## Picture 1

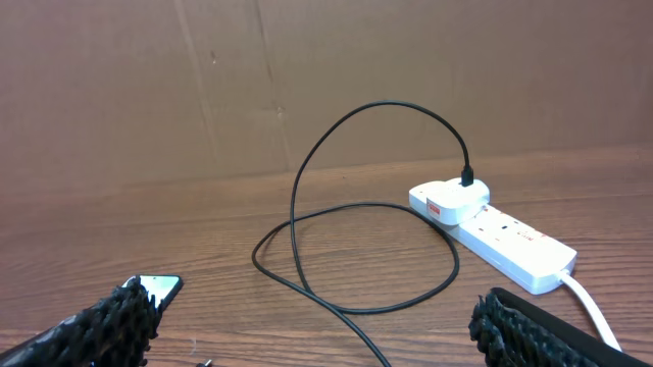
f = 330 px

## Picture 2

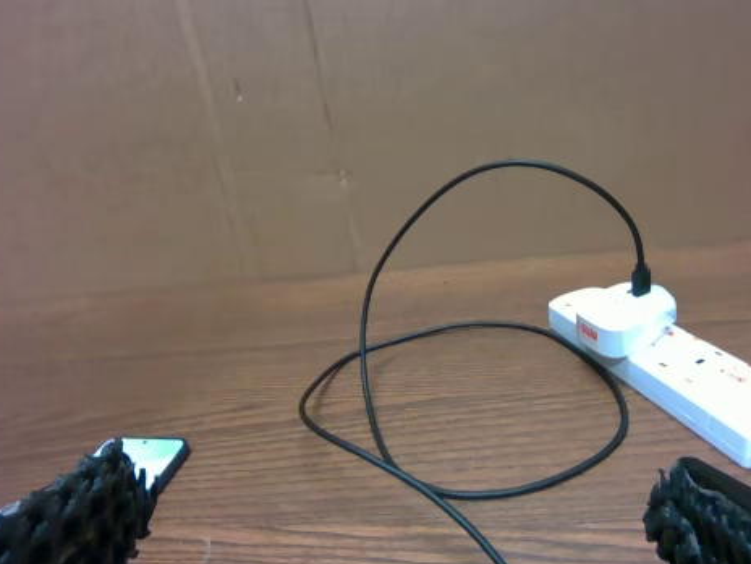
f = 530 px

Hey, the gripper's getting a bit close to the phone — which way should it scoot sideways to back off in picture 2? Right
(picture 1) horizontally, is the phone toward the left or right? Left
